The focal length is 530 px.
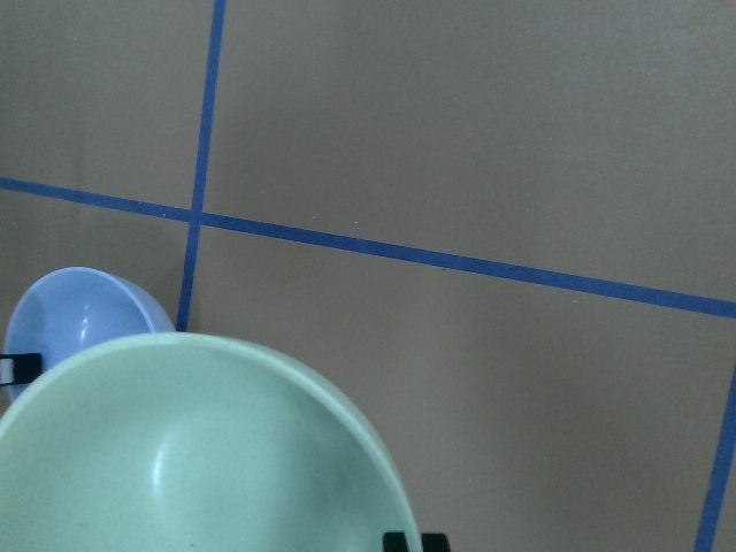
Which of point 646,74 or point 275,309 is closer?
point 646,74

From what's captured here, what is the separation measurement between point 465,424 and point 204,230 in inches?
9.77

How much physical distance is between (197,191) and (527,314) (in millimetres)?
268

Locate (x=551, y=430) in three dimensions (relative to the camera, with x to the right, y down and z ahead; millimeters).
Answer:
(124, 106, 361)

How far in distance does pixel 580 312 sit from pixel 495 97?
15.6cm

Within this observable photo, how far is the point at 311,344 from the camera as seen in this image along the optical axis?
40.2cm

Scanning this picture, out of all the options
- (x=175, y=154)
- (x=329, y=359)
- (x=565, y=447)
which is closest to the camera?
(x=565, y=447)

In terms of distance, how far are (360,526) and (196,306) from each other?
283 millimetres

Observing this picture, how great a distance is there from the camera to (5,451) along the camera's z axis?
0.162m

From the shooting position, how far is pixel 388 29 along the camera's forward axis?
378 mm

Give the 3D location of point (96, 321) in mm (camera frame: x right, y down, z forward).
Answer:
(-209, 36, 408)

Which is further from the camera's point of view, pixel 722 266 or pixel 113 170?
pixel 113 170

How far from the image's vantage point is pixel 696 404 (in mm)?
338

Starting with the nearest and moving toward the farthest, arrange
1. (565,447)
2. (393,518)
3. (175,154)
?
(393,518) → (565,447) → (175,154)

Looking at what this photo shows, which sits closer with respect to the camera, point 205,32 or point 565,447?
point 565,447

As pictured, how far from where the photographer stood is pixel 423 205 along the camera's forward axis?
1.234ft

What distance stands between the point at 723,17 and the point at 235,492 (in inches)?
15.03

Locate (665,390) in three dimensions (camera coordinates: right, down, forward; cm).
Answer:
(19.2, 7.5, 34.2)

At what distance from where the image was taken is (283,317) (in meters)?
0.407

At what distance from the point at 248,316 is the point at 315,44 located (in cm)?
21.2

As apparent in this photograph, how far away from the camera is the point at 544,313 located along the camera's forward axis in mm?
359

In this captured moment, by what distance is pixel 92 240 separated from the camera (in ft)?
1.471

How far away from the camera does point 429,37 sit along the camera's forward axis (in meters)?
0.371
